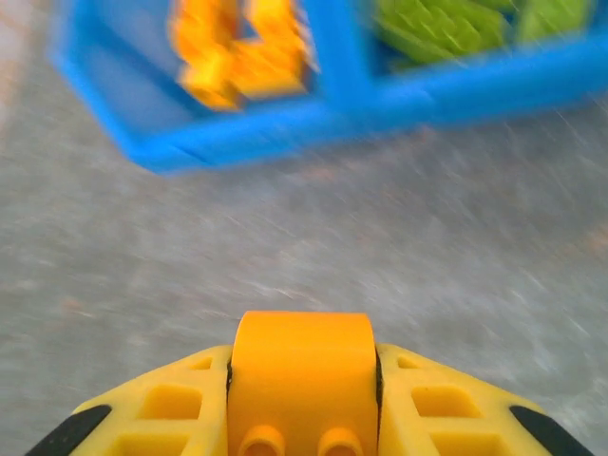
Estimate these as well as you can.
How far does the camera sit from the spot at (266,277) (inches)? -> Roughly 10 in.
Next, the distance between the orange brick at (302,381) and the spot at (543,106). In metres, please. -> Roughly 0.20 m.
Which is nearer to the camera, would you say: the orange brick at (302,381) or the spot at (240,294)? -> The orange brick at (302,381).
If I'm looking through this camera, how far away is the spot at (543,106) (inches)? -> Roughly 8 in.
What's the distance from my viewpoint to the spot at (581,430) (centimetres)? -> Roughly 18 cm.
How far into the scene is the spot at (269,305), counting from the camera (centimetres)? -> Roughly 25 cm.
